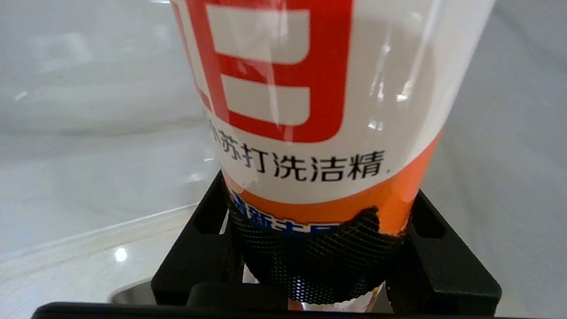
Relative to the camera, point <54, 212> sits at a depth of 19 in.
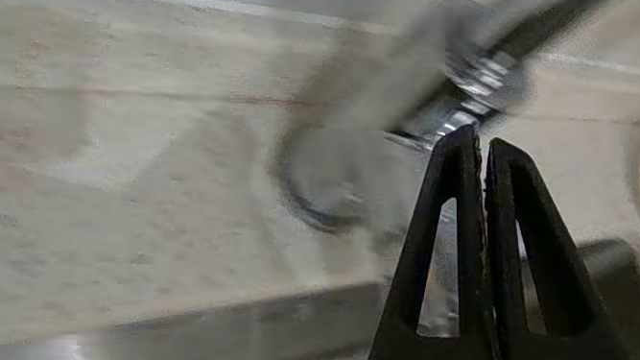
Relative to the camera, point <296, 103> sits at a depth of 12 in.
